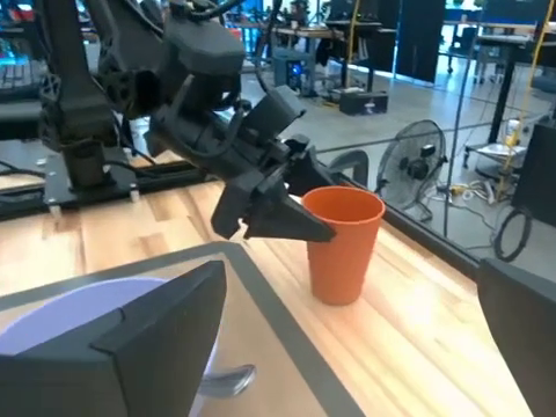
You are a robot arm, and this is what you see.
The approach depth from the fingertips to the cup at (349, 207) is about 11.4 inches.
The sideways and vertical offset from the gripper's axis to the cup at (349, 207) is 0.8 inches to the right and 3.3 inches down.
